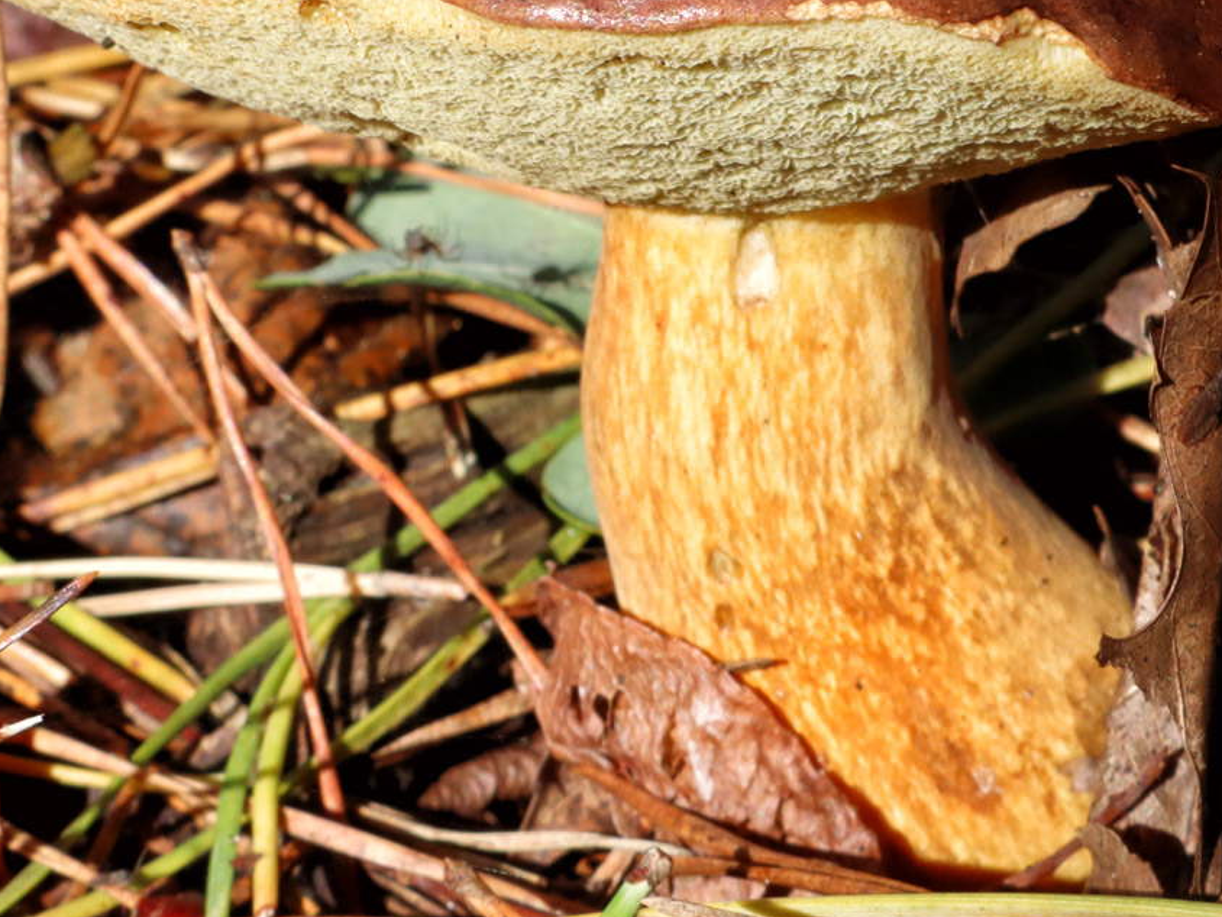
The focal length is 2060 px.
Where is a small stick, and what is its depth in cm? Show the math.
Pixel: (261, 523)
Opposite edges: (186, 239), (342, 813)
Size in pixels = √((342 - 186)² + (813 - 239)²) = 595 px
Physical size ≈ 4.0 cm
Depth = focal length × physical size / size in pixels = 2060 × 4.0 / 595 = 13.8 cm
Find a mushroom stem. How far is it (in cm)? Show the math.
Pixel: (846, 517)
Opposite edges: (649, 210), (1048, 848)
Size in pixels = √((1048 - 649)² + (848 - 210)²) = 752 px
Physical size ≈ 4.6 cm
Depth = focal length × physical size / size in pixels = 2060 × 4.6 / 752 = 12.6 cm
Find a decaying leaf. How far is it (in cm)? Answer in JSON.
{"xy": [1196, 390], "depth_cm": 11.1}
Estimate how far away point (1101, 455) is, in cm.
14.8
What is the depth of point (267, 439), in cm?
14.6
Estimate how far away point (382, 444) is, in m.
0.149
